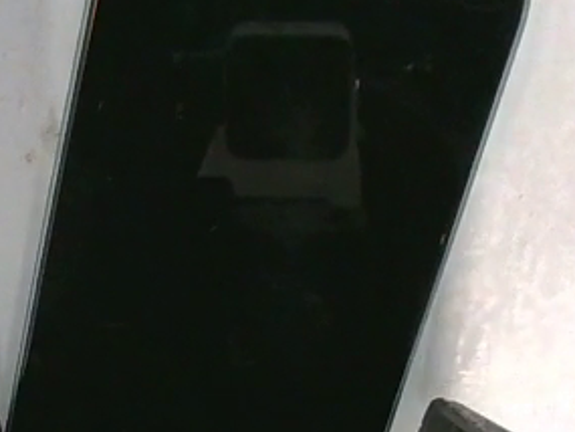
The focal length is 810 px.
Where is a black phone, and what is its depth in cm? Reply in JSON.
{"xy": [297, 45], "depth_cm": 13.6}
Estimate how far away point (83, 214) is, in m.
0.146
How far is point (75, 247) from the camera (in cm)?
14.7
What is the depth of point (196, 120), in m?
0.140
